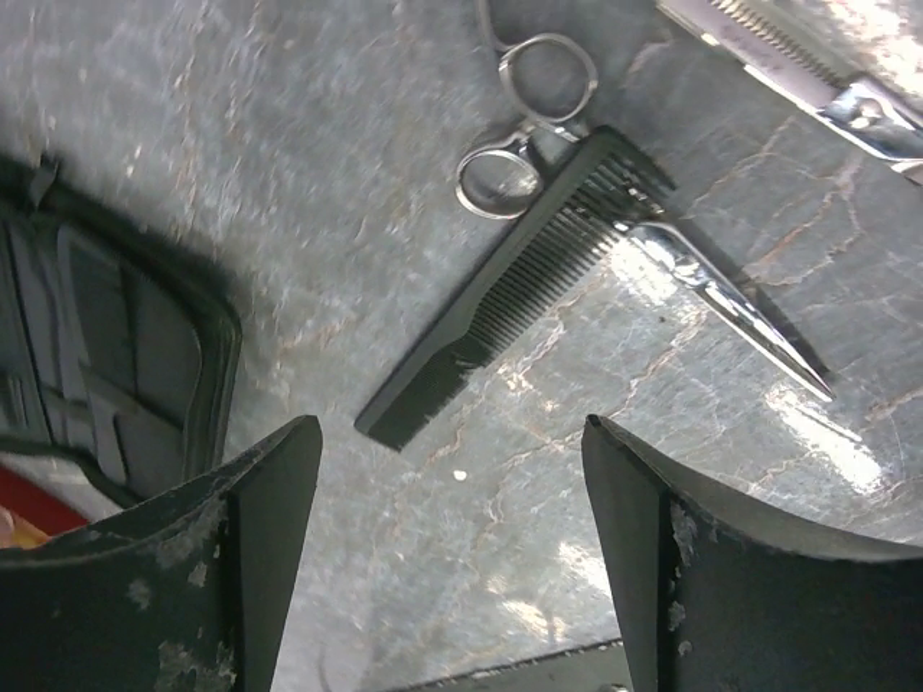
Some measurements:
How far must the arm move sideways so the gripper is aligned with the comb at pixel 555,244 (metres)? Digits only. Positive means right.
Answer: 0.034
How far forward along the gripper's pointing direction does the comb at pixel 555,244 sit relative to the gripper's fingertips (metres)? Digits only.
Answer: 0.065
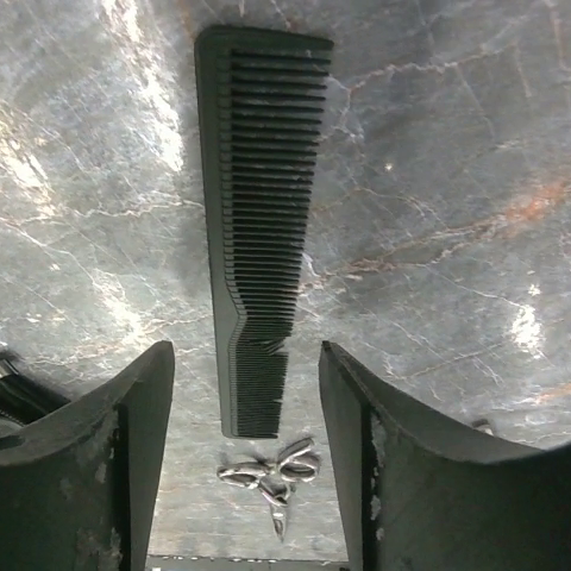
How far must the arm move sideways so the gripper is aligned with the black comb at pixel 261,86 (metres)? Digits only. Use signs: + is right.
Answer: 0.004
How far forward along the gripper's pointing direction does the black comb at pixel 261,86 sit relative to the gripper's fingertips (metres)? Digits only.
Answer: 0.019
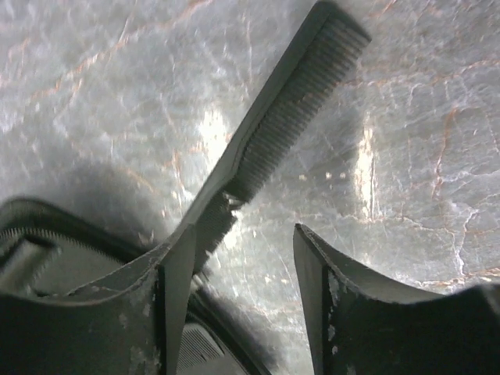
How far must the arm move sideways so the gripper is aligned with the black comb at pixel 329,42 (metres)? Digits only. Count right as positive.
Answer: 0.039
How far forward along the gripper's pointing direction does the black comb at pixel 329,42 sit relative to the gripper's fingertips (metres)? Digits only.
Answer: 0.058
